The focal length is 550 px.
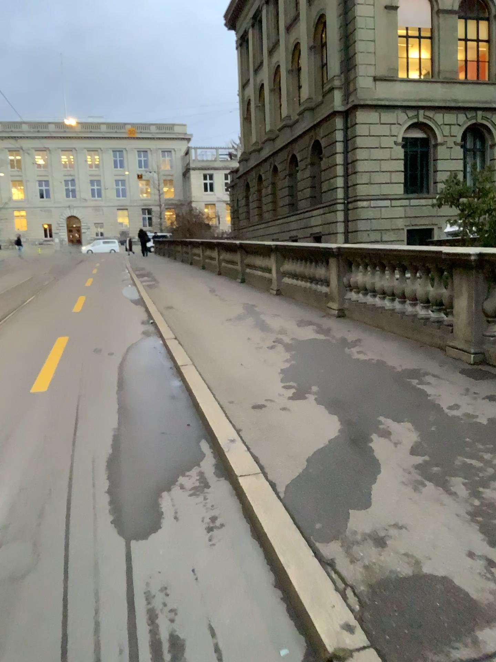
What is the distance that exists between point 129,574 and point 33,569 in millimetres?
455

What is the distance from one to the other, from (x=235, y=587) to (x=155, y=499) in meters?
0.94

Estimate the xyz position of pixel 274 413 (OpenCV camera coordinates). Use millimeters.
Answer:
(206, 688, 4207)

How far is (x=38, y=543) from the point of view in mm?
2725

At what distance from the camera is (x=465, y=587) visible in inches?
83.3

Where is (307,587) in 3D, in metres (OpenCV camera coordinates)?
(0.24, 1.05, 2.19)

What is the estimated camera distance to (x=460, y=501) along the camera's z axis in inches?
108

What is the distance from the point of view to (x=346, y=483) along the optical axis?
9.88ft

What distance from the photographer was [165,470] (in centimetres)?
350

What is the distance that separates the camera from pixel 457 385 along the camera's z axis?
15.1ft

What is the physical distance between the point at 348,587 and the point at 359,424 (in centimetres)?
180

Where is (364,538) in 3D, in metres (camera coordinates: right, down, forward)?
(0.53, 0.96, 2.48)

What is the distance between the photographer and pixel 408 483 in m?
2.96

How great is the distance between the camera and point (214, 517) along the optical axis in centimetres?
291

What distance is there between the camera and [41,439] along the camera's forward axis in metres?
4.12

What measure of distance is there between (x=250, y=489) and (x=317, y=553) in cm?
74
